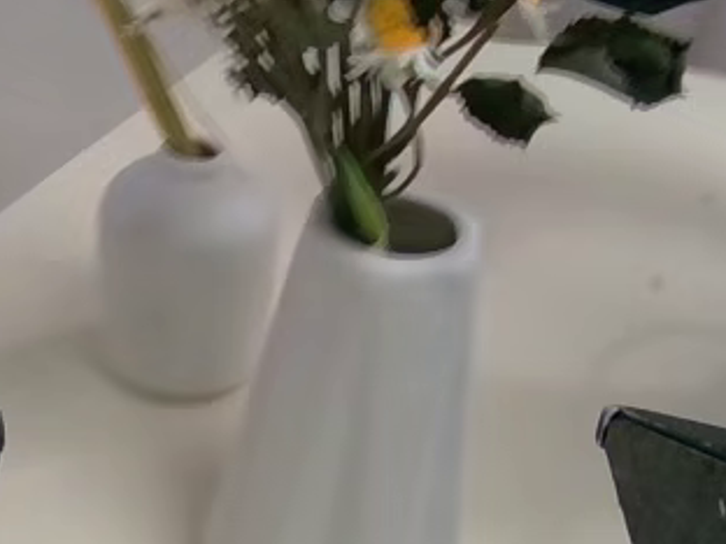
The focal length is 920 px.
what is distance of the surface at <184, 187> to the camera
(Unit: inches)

12.7 in

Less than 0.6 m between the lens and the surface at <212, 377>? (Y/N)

Y

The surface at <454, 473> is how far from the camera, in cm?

24.4 cm

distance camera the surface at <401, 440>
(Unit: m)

0.223 m

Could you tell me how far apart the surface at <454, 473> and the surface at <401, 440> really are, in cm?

2.8 cm

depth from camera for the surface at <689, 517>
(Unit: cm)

9.0 cm

